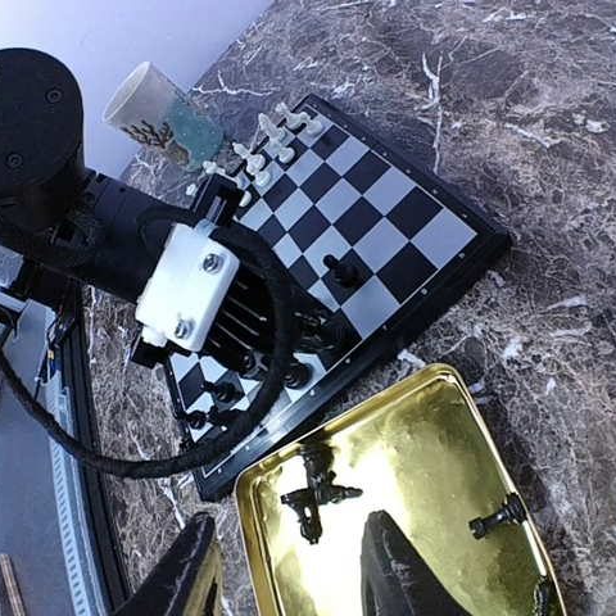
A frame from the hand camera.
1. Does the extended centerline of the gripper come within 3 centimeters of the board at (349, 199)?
no
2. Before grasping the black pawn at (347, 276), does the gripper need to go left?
no
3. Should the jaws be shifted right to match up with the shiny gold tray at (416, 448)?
yes
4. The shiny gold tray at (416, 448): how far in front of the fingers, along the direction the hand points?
The shiny gold tray at (416, 448) is 11.7 centimeters ahead.
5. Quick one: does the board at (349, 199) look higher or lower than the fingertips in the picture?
The board at (349, 199) is higher in the picture.
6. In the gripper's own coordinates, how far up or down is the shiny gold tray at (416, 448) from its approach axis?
For the arm to point straight at the shiny gold tray at (416, 448), its up/down shift in the gripper frame is 8.6 centimeters down.
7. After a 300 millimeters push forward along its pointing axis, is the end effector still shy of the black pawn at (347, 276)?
no
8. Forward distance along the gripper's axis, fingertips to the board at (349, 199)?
26.6 centimeters forward.
